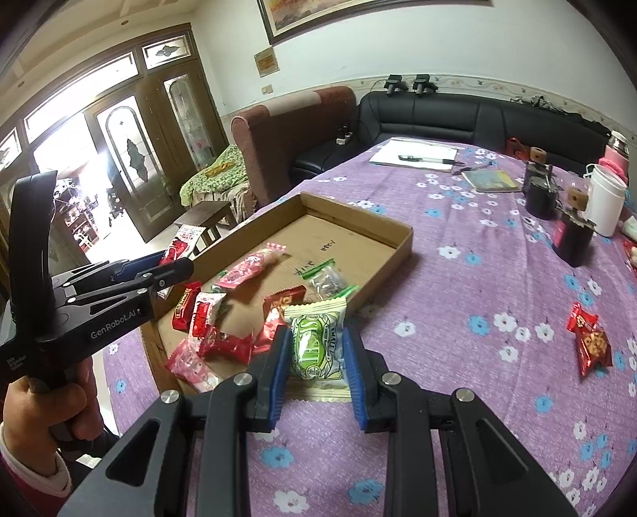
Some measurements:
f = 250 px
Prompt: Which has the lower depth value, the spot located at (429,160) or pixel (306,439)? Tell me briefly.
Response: Pixel (306,439), it seems.

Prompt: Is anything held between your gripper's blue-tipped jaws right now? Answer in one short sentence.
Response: A green and white candy packet is between the jaws, but it isn't clear whether they are gripping it.

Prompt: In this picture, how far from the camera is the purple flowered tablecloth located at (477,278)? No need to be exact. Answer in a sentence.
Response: I'd say 9 inches.

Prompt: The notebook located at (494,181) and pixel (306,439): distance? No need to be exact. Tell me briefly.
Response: Just about 20 inches.

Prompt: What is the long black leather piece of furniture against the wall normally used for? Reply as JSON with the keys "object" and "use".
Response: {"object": "black sofa", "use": "sitting on"}

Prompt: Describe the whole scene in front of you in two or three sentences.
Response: A table with a purple flowered cloth holds an open cardboard box with wrapped candies in and around it, along with dark jars, a white container and some papers. Two robotic grippers are working over the table, and a person's hand is on the one at the left. Behind the table are a sofa against a white wall and a wooden doorway with decorative glass panels.

